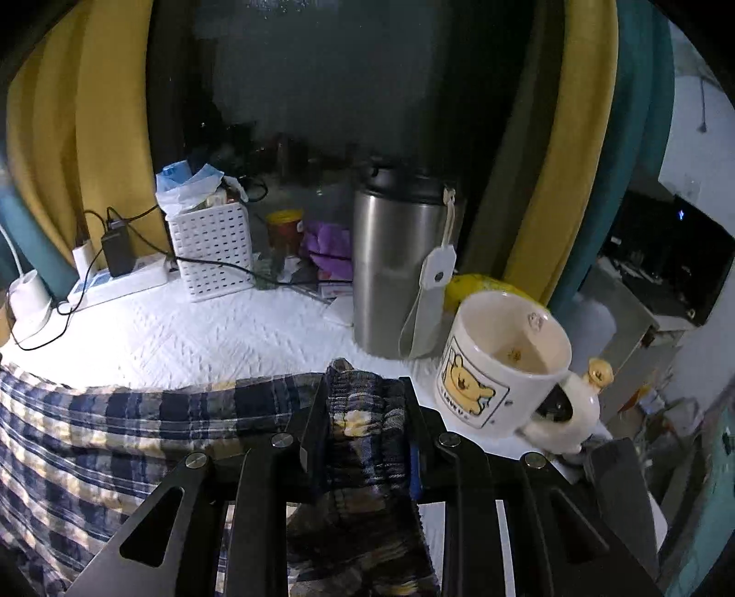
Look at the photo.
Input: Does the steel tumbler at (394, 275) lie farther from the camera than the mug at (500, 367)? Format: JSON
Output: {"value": true}
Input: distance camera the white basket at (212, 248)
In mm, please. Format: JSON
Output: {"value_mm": 280}
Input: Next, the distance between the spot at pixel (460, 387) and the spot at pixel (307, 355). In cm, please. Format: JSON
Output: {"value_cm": 13.9}
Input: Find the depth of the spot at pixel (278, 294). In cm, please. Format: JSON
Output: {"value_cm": 32.8}
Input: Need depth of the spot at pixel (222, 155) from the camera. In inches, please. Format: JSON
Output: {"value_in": 12.9}
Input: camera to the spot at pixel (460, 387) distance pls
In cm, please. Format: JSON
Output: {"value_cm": 19.2}
